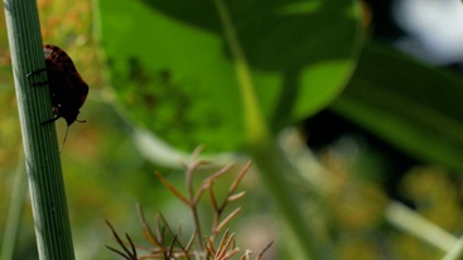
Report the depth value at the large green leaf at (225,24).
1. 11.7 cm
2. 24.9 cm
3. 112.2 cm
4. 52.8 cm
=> 2.
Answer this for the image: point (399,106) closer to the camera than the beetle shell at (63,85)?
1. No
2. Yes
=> 1.
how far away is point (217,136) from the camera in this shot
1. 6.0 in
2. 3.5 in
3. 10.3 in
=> 3.
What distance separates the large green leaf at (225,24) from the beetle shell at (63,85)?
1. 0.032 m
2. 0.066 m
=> 2.
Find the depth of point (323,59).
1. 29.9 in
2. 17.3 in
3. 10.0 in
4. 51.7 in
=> 3.
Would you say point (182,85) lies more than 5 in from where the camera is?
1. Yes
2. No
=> 1.
